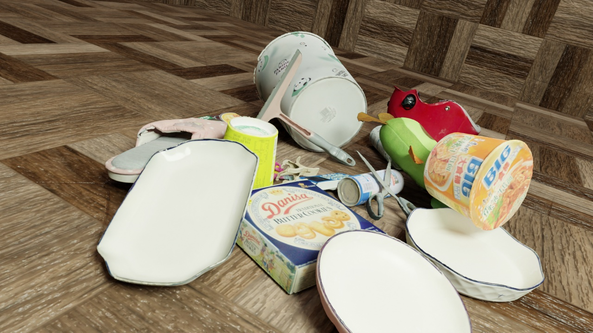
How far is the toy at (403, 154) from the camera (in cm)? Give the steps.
Opposite edges: (357, 114), (423, 176)
True size ~ 17.9 cm
Size in pixels = sqrt((423 - 357)**2 + (176 - 114)**2) = 91 px
Focal length ~ 430 px
Depth = focal length * true size / size in pixels = 430 * 17.9 / 91 = 84.6 cm
